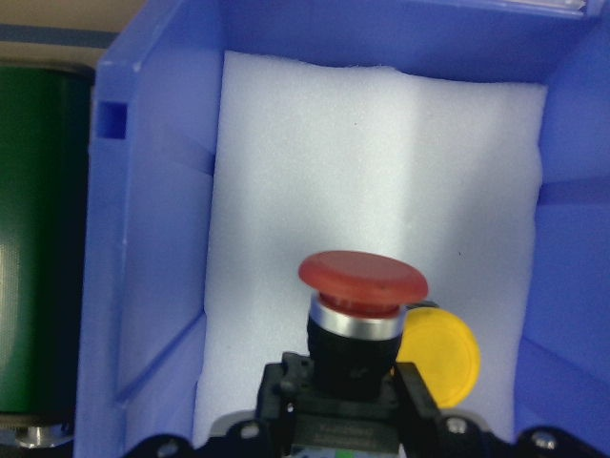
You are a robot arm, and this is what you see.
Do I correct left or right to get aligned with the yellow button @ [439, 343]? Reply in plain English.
Should be right.

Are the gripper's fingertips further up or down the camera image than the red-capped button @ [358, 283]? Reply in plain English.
In the camera image, the gripper's fingertips appear further down.

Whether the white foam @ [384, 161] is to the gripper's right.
yes

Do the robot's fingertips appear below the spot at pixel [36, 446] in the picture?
No.

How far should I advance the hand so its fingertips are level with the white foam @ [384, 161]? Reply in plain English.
I'd say 8.3 centimeters.

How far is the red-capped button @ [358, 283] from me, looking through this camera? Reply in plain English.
13.4 centimeters.

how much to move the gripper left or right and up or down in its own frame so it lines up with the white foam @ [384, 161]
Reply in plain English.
Move 2.9 centimeters right and 8.4 centimeters up.

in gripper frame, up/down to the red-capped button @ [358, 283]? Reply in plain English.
About 4.4 centimeters up.

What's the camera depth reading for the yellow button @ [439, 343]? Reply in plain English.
Around 16.1 centimeters.

